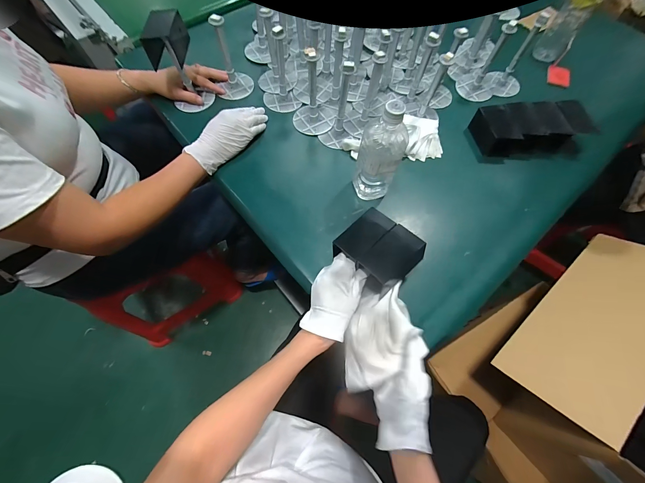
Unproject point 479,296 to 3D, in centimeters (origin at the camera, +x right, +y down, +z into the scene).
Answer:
(27.3, 9.5, 48.3)

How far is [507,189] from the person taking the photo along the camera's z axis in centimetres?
59.0

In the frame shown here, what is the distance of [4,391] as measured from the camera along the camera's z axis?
116.5 cm

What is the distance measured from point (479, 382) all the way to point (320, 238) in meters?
0.655

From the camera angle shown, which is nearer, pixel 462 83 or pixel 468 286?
pixel 468 286

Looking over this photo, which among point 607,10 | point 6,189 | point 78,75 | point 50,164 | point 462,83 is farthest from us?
point 607,10

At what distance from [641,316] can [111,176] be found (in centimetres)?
114.5

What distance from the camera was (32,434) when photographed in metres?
1.180

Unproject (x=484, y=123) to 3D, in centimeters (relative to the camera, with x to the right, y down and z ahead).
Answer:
(35.6, -25.8, 60.9)

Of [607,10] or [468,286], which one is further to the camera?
[607,10]

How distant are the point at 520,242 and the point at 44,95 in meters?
0.842

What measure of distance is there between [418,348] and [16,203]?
0.549 meters

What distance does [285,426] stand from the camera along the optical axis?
440 mm

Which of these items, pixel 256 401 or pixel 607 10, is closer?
pixel 256 401

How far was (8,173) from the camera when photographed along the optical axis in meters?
0.339

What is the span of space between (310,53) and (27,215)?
1.634ft

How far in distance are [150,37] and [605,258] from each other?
1079mm

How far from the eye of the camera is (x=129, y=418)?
102.4cm

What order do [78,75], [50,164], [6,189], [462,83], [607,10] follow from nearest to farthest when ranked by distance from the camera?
[6,189], [50,164], [78,75], [462,83], [607,10]

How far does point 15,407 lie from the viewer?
116.4cm

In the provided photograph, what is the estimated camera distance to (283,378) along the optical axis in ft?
1.300

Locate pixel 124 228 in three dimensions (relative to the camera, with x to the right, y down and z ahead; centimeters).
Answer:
(-34.8, -2.4, 48.9)

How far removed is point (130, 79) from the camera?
62.6 cm
